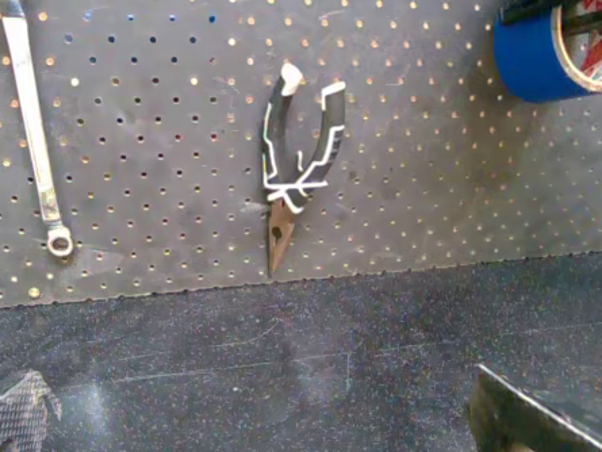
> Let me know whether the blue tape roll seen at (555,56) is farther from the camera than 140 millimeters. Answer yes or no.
yes
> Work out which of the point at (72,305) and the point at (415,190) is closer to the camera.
the point at (72,305)
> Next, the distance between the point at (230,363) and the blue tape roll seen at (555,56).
approx. 297 millimeters
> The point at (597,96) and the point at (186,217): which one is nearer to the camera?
the point at (186,217)
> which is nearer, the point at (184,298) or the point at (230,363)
the point at (230,363)
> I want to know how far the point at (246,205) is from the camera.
approx. 349 millimeters
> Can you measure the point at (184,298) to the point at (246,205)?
approx. 93 millimeters
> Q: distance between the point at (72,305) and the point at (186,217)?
approx. 116 millimeters
